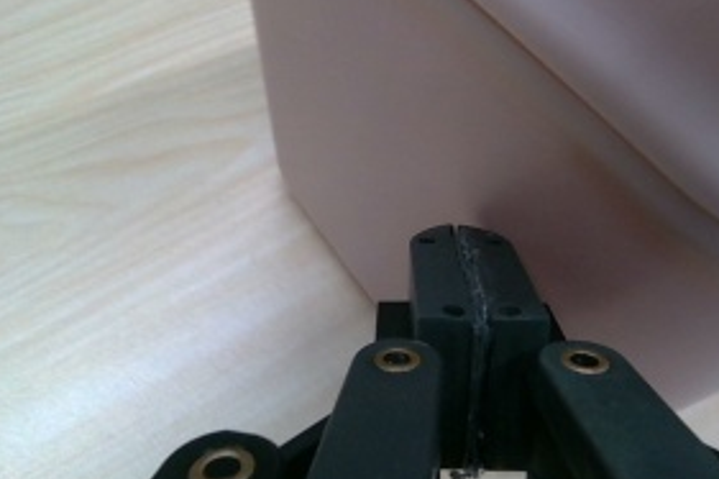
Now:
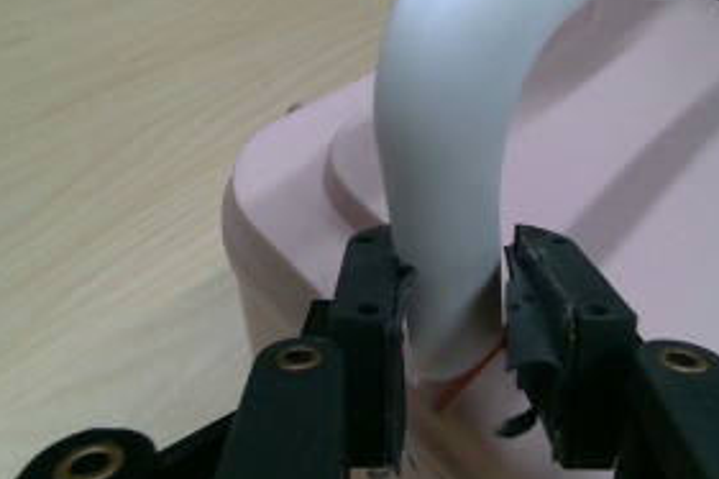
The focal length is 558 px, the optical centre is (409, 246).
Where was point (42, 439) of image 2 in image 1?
[57, 208]
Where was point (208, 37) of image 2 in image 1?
out of view
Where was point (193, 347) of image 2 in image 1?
[237, 147]
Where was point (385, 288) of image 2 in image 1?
on the gripper
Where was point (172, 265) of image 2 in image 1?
[231, 66]
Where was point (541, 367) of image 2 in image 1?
on the gripper
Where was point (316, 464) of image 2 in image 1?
on the gripper
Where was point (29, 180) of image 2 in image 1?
out of view
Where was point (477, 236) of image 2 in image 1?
moved
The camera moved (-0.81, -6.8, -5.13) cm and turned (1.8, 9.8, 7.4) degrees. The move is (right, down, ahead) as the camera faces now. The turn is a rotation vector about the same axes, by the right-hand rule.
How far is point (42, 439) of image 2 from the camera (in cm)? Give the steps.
In image 1: (57, 208)
Lens distortion: small
Corrected for the turn = (57, 208) rotated by (-1.8, -9.8, -7.4) degrees = (-95, 280)
Disparity in y = 280 - 439 = -159 px
Pixels from centre = 280 - 246 = 34 px
Depth = (focal length * move down - pixels from centre * move ahead) / disparity = (558 * (-6.8) - 34 * (-5.13)) / (-159) = (-3794.4 - (-174.42)) / (-159) = -3619.98 / (-159) = 22.8 cm
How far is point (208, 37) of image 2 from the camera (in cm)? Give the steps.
In image 1: out of view, so can't triangulate
Depth by eye: about 38.6 cm
